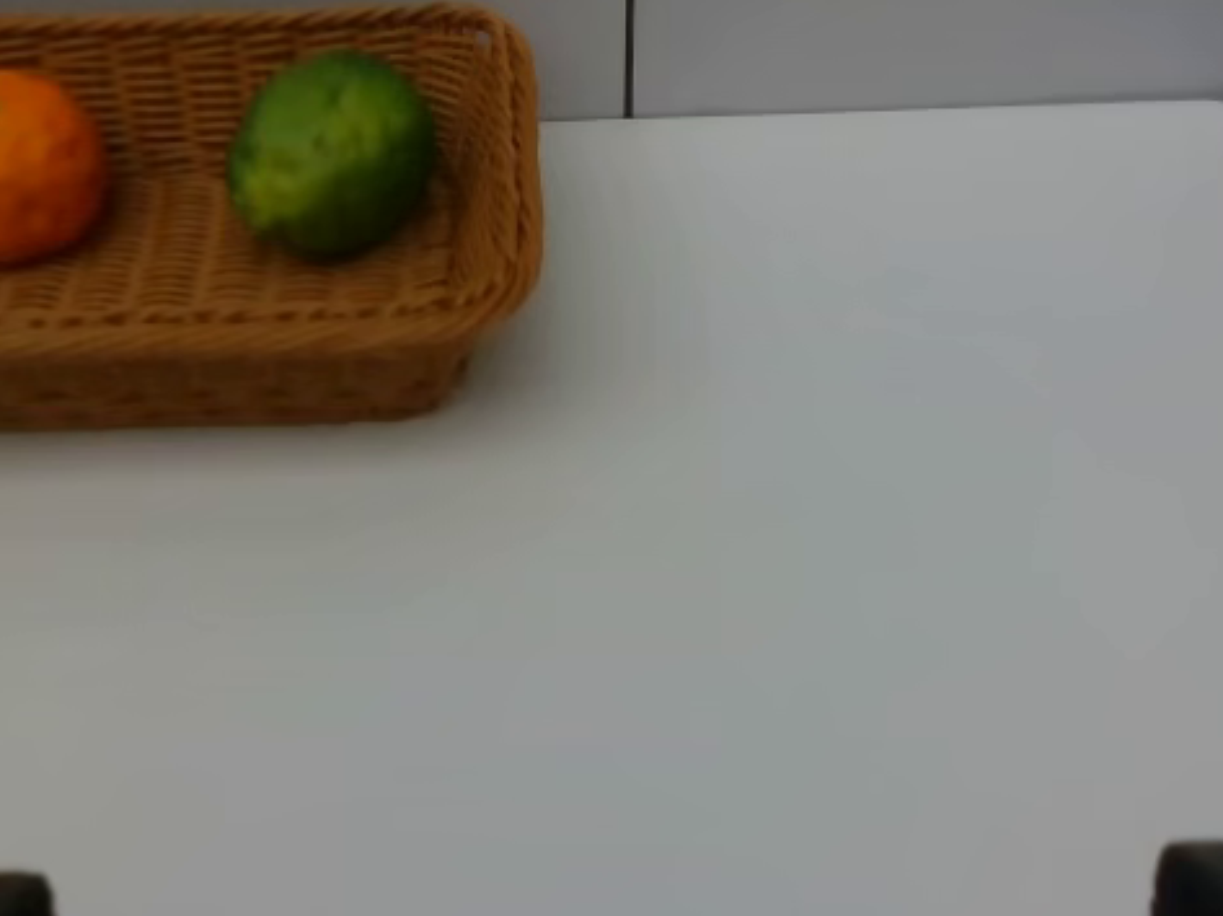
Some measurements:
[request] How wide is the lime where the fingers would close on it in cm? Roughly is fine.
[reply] 7
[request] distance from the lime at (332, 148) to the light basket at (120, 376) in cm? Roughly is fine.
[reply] 12
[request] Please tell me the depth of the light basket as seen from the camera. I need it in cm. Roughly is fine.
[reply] 51
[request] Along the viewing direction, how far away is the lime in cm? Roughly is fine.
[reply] 56
